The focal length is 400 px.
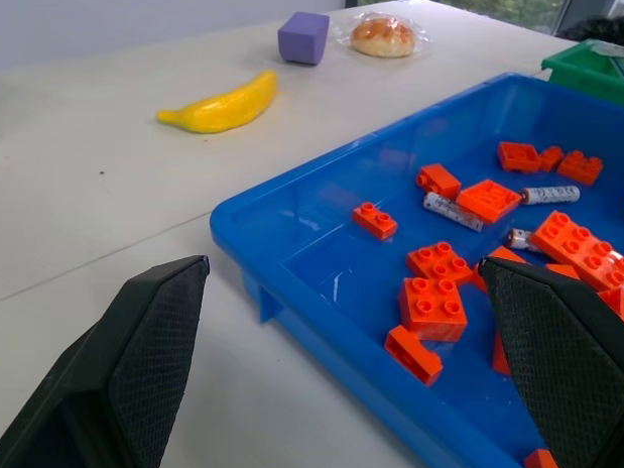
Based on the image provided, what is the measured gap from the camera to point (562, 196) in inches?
12.44

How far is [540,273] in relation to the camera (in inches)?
3.34

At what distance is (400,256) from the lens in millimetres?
272

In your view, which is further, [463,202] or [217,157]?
[217,157]

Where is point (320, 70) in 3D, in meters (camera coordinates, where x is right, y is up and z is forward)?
(0.011, 0.217, 0.528)

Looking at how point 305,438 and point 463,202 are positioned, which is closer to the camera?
point 305,438

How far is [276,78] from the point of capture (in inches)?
18.02

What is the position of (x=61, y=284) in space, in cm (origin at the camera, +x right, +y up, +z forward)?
(-15.8, -3.2, 24.7)

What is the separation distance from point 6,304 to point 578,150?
46.5cm

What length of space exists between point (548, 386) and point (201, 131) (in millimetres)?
367

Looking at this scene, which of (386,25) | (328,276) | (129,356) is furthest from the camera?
(386,25)

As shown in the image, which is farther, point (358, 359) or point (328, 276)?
point (328, 276)

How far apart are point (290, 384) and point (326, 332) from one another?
56mm

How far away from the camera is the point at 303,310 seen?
0.169 metres

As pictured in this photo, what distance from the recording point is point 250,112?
0.403 metres

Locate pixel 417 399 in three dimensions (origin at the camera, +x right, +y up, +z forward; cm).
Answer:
(3.8, -5.9, 14.0)

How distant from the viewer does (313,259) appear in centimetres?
26.6

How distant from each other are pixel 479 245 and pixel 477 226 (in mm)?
15

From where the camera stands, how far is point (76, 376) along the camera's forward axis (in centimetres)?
5.8

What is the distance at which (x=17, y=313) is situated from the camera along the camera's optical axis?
0.231m

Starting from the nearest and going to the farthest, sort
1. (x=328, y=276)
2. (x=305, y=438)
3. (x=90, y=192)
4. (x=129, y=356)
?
(x=129, y=356), (x=305, y=438), (x=328, y=276), (x=90, y=192)

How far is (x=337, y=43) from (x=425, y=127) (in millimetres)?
371
